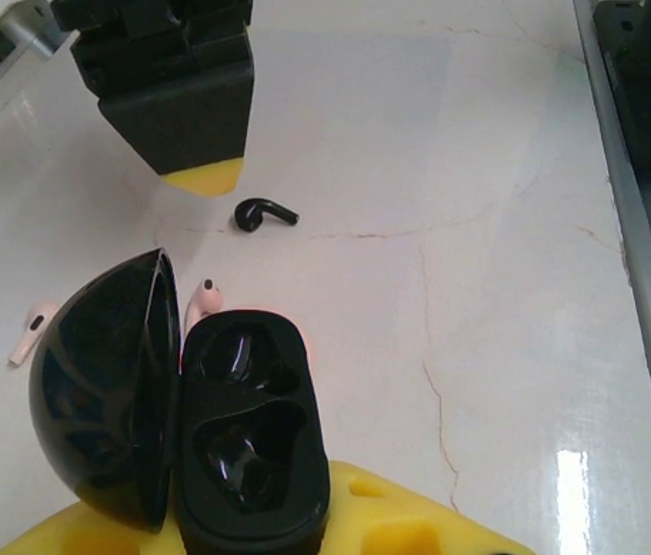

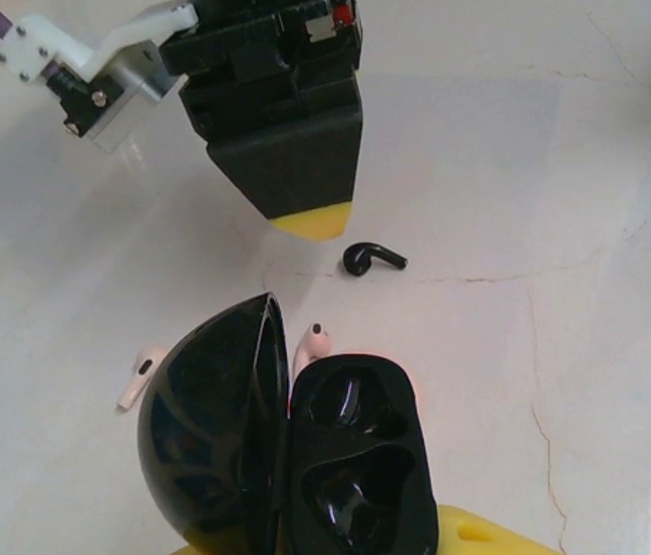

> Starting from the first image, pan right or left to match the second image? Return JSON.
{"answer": "left"}
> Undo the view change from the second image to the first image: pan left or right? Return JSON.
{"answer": "left"}
